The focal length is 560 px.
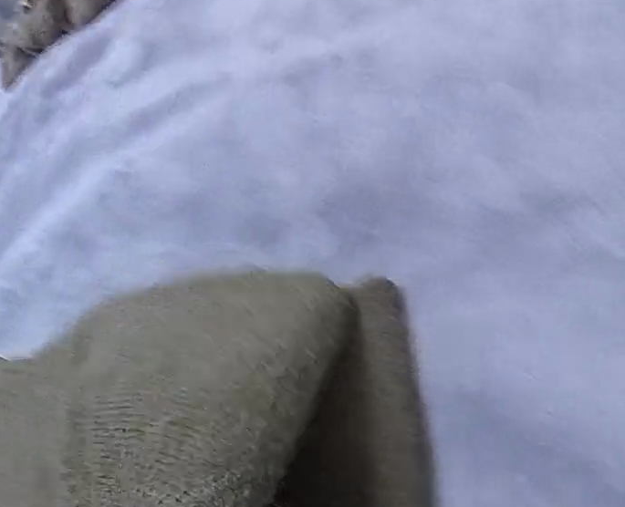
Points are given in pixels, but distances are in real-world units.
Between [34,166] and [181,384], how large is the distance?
30.4cm

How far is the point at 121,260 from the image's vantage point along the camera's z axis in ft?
0.778

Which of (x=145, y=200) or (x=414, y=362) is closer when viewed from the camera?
(x=414, y=362)

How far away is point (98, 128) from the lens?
0.305 meters

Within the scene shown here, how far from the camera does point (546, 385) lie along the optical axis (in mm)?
110

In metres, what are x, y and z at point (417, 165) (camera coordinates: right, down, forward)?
(0.031, -0.027, 0.163)

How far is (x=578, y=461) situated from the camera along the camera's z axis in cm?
9.7

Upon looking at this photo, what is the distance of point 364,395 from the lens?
125 mm

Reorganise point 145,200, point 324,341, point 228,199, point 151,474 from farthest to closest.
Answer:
point 145,200
point 228,199
point 324,341
point 151,474

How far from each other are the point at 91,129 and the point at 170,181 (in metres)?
0.113

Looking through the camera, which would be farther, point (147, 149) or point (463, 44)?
point (147, 149)

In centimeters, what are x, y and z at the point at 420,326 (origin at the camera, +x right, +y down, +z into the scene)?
(2.7, 1.7, 13.8)

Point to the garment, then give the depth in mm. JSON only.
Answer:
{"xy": [175, 447], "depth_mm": 104}

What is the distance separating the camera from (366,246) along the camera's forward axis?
6.39 inches

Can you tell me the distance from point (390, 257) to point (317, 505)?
0.071 m

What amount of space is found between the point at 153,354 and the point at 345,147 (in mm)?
94

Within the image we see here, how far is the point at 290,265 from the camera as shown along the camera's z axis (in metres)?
0.176

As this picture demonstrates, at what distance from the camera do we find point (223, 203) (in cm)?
21.1
